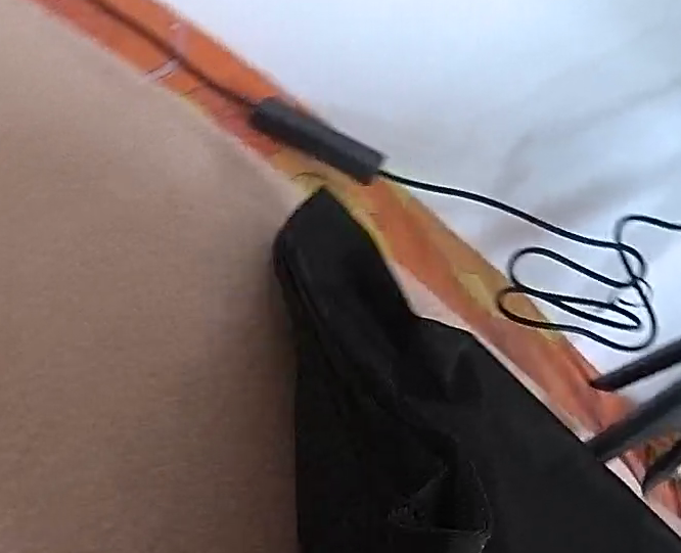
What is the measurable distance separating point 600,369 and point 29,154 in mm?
341

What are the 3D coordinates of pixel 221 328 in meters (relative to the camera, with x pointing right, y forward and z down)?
(-0.036, 0.187, 0.015)

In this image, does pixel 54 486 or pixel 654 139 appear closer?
pixel 54 486

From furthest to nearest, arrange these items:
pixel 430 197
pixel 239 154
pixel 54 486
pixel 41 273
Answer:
pixel 430 197, pixel 239 154, pixel 41 273, pixel 54 486

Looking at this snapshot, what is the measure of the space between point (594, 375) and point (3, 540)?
0.350 meters

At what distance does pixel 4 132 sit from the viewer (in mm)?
178

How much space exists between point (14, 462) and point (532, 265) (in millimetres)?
307

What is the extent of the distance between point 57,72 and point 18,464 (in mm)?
160

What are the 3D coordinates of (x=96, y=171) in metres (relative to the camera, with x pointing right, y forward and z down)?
(-0.080, 0.196, -0.037)

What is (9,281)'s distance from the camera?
0.480 ft

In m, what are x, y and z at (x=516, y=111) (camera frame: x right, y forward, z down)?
(0.091, 0.322, -0.091)

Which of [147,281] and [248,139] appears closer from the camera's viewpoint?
[147,281]

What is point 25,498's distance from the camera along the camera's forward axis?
114mm

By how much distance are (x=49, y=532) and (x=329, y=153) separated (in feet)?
0.716

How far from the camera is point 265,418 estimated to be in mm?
175

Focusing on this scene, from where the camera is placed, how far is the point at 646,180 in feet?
1.054

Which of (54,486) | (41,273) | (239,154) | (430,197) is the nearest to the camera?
(54,486)

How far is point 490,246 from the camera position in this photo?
1.189ft

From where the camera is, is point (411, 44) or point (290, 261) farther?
point (411, 44)

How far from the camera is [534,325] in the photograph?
0.353 m

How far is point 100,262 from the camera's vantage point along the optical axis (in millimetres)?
172

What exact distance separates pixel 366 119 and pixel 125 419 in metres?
0.241

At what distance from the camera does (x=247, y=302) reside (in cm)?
20.3
